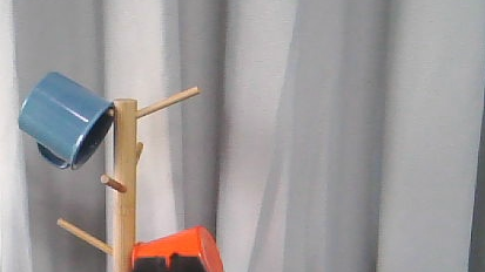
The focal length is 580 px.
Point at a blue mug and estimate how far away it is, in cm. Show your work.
Position in the image: (68, 119)
Edges: (27, 99), (99, 143)
Size in the image = √((99 − 27)² + (143 − 99)²) = 84 px
Real size ≈ 8.0 cm
Distance = focal length × real size / size in the image = 580 × 8.0 / 84 = 55.2 cm
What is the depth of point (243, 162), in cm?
64.6
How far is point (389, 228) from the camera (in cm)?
63.8
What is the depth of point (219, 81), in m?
0.650
